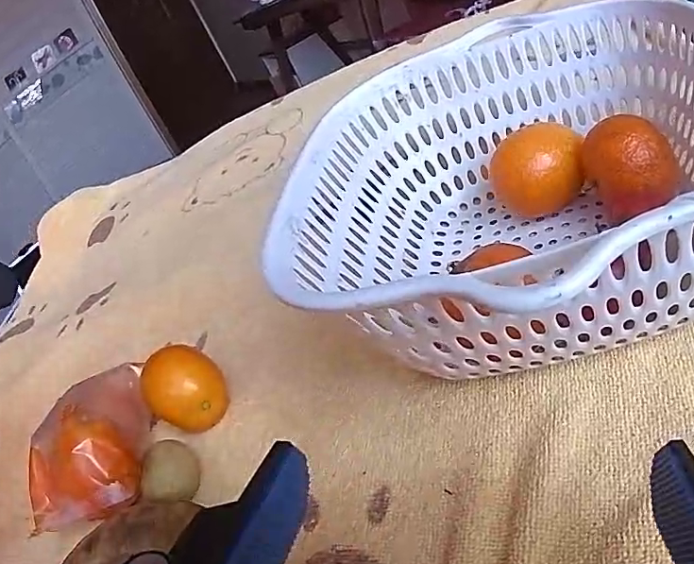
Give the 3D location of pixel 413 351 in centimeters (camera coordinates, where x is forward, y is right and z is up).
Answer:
(17.3, 2.0, -2.1)

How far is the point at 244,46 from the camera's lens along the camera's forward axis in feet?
15.05

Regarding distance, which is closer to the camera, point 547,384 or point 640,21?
point 547,384

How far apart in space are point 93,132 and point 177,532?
3754mm

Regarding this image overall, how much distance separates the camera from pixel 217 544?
8.4 centimetres

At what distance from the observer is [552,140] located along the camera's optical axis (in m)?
0.22

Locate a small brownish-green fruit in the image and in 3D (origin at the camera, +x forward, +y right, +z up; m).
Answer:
(172,470), at (0.216, -0.072, -0.072)

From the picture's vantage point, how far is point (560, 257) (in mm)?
121

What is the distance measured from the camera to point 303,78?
3094 millimetres

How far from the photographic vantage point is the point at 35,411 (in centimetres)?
36.1

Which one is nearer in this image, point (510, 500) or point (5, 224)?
point (510, 500)

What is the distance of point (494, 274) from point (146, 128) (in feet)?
12.53

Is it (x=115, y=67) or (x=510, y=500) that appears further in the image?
(x=115, y=67)

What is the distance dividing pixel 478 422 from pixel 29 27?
153.21 inches

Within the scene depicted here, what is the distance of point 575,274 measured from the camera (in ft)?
0.35

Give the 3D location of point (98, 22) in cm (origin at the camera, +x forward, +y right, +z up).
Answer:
(321.6, -166.0, 161.8)

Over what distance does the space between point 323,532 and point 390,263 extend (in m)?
0.11

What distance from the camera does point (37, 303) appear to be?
546 millimetres

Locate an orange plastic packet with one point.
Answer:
(85, 463)

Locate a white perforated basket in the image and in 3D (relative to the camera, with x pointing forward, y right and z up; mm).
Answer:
(387, 156), at (264, 18, 58)
